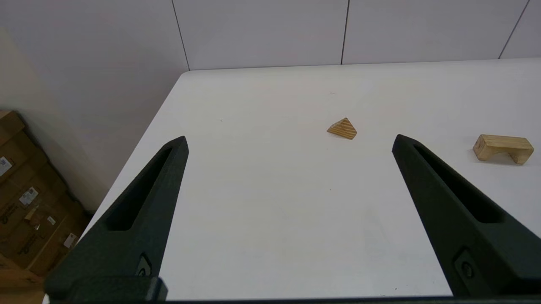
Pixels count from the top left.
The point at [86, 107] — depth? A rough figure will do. 0.82 meters
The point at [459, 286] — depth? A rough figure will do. 0.08 meters
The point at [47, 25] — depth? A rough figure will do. 0.66 meters
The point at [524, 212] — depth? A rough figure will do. 0.34 meters
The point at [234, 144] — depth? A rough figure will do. 0.47 meters
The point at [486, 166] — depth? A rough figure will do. 0.41 meters
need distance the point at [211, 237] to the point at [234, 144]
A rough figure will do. 0.18 meters
